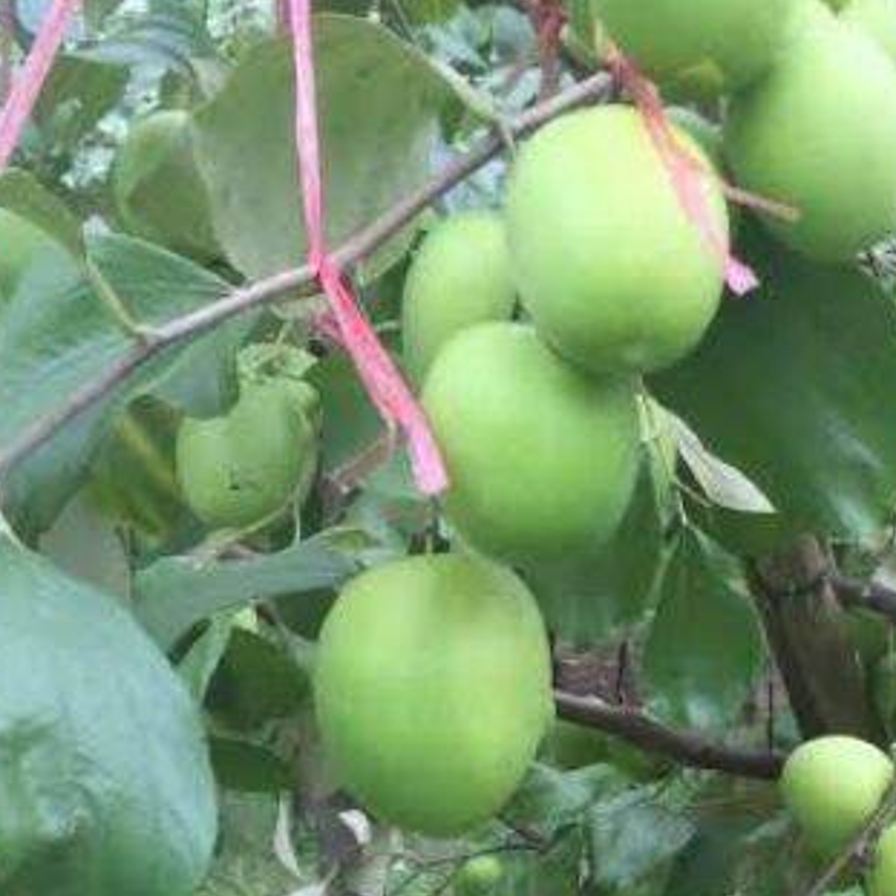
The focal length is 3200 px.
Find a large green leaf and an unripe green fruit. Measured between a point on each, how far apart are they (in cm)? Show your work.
Large green leaf: pixel (53, 759), depth ~ 61.9 cm
Unripe green fruit: pixel (433, 690), depth ~ 62.5 cm
Offset in the image plane ~ 7.4 cm
Depth offset = 62.5 - 61.9 = 0.6 cm
Distance = sqrt(offset in the image plane**2 + depth offset**2) = sqrt(7.4**2 + 0.6**2) = 7.4 cm
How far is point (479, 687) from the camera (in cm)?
62.8
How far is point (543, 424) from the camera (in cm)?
59.3
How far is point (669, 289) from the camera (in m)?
0.578
